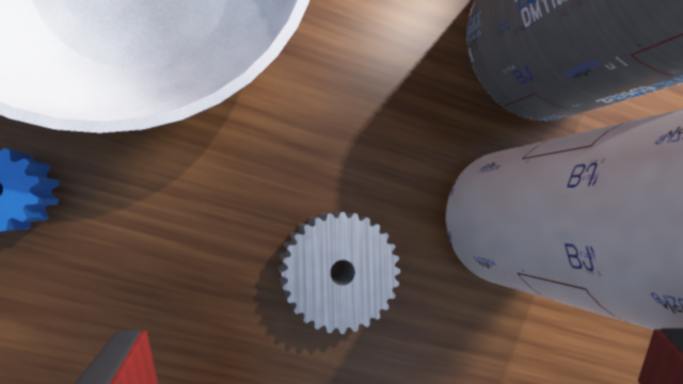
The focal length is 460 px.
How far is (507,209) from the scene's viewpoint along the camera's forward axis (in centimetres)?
13.7

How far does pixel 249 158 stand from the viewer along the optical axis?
0.557 ft

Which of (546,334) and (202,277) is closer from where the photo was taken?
(202,277)

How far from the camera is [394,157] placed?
18.1 cm

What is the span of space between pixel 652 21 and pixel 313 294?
0.399 ft

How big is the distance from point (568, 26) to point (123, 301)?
0.167 meters

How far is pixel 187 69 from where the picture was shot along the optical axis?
0.158 m

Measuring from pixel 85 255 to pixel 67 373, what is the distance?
40mm

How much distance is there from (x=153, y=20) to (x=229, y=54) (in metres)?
0.032

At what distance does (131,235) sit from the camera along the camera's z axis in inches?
6.32

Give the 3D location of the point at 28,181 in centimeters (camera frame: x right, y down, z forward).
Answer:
(-9.5, -0.3, 14.1)

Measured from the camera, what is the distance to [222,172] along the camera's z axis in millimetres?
168

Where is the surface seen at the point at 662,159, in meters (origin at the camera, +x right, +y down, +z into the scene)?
(0.062, -0.006, 0.090)

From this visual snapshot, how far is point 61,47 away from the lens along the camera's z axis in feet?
0.502

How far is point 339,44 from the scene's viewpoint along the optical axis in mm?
178

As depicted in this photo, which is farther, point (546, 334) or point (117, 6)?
point (546, 334)

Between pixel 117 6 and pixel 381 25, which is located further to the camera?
pixel 381 25
